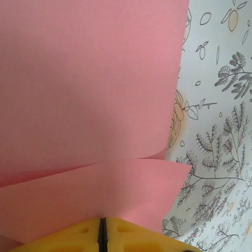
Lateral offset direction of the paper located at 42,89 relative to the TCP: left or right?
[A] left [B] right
A
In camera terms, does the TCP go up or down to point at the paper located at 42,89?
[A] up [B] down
A
